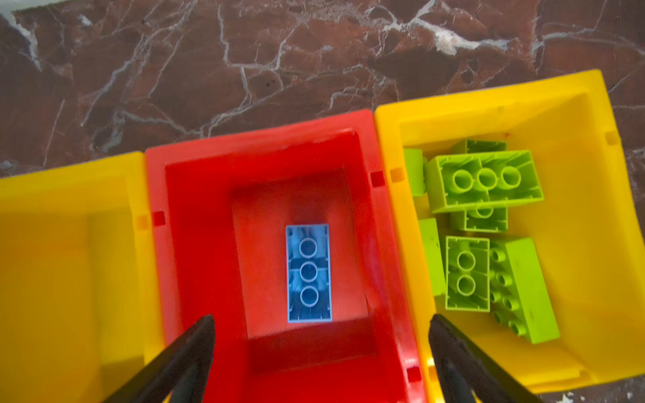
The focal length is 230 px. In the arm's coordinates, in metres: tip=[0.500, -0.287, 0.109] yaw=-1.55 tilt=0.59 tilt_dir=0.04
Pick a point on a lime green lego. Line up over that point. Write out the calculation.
Lime green lego: pixel (520, 303)
Where the gripper would land: (320, 291)
Gap right in the picture ≈ 0.135 m
Gap up in the picture ≈ -0.008 m
Picture right, in the arm's axes = (cos(yaw), sin(yaw)) = (cos(-1.55), sin(-1.55)) = (0.021, -1.000)
Picture up, in the arm's axes = (-sin(yaw), cos(yaw)) = (1.000, 0.021)
Move = gap right × picture right + gap up × picture up = 0.135 × (0.021, -1.000) + (-0.008) × (1.000, 0.021) = (-0.005, -0.135) m
New position = tip + move = (0.500, -0.287) + (-0.005, -0.135) = (0.495, -0.422) m
Distance to move = √((-0.005)² + (-0.135)²) = 0.135 m
Lined up before the move (within 0.02 m)? 0.135 ≥ 0.02, so no
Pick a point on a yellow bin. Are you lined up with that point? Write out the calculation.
Yellow bin: pixel (552, 116)
Where the gripper would land: (320, 291)
Gap right in the picture ≈ 0.139 m
Gap up in the picture ≈ 0.101 m
Picture right, in the arm's axes = (cos(yaw), sin(yaw)) = (cos(-1.55), sin(-1.55)) = (0.021, -1.000)
Picture up, in the arm's axes = (-sin(yaw), cos(yaw)) = (1.000, 0.021)
Move = gap right × picture right + gap up × picture up = 0.139 × (0.021, -1.000) + 0.101 × (1.000, 0.021) = (0.104, -0.137) m
New position = tip + move = (0.500, -0.287) + (0.104, -0.137) = (0.604, -0.424) m
Distance to move = √(0.104² + (-0.137)²) = 0.172 m
Lined up (within 0.02 m)? 0.172 ≥ 0.02, so no
